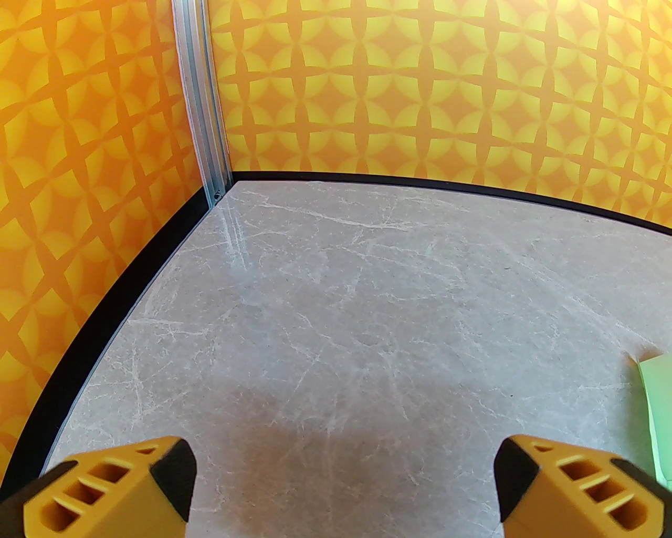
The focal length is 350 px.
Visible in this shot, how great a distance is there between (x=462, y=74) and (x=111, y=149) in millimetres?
434

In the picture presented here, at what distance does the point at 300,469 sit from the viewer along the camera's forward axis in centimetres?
19.7

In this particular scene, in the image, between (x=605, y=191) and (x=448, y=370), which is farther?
(x=605, y=191)

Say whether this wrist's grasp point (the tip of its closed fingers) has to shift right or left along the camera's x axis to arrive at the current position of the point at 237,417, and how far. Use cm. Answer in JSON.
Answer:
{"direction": "left", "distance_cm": 6.2}

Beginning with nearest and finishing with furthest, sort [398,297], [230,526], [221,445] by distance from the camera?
[230,526]
[221,445]
[398,297]

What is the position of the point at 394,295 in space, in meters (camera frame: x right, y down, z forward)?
(0.053, 0.012, 0.306)

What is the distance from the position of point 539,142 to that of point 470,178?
0.392ft

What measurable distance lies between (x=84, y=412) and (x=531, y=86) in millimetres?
604

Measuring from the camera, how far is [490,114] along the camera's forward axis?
0.39 m

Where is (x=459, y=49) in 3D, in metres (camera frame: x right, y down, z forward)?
(0.156, -0.289, 0.342)

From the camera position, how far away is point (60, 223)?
0.26 metres

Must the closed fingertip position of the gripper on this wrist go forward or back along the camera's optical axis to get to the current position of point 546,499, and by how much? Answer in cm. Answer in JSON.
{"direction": "back", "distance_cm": 3.4}

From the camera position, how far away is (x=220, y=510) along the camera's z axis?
0.575 ft

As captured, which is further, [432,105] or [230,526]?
[432,105]

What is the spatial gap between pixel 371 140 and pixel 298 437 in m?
0.39

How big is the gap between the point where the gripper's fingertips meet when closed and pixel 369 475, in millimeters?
125

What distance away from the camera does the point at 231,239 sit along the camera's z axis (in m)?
0.39

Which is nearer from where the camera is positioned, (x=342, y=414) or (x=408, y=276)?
(x=342, y=414)

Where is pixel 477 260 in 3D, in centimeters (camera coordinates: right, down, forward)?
(14.4, -2.1, 33.3)

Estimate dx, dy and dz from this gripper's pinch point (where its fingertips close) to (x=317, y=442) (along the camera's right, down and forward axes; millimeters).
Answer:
(-5, 58, 119)

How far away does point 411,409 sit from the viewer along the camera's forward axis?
223 mm

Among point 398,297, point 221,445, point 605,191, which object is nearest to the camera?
point 221,445

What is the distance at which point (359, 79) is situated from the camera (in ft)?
1.32

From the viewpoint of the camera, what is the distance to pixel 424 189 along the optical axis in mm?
445

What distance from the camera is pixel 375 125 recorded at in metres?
0.44

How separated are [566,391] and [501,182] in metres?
0.33
